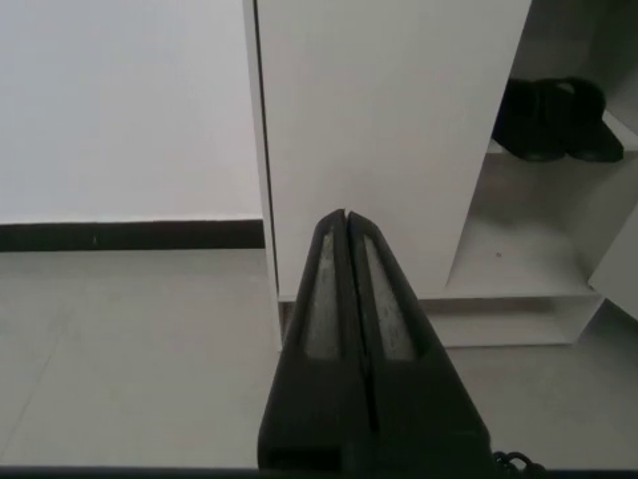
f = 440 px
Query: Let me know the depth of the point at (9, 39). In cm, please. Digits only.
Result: 56.6
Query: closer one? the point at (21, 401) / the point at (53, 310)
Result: point at (21, 401)
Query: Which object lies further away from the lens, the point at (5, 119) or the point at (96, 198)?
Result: point at (96, 198)
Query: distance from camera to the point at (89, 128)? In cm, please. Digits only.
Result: 65.1
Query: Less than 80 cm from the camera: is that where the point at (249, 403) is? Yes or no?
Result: Yes.
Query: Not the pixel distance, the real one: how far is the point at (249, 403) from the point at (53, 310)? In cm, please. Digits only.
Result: 37.3
